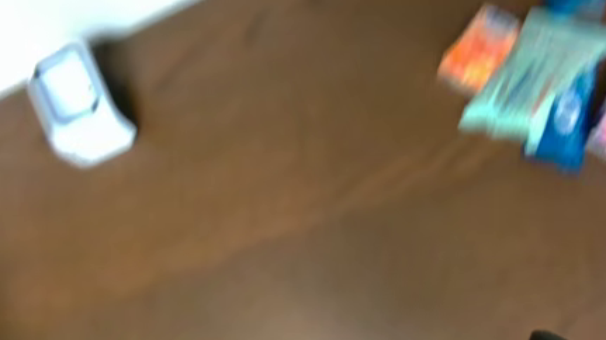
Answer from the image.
the orange packet width = 4.8 centimeters
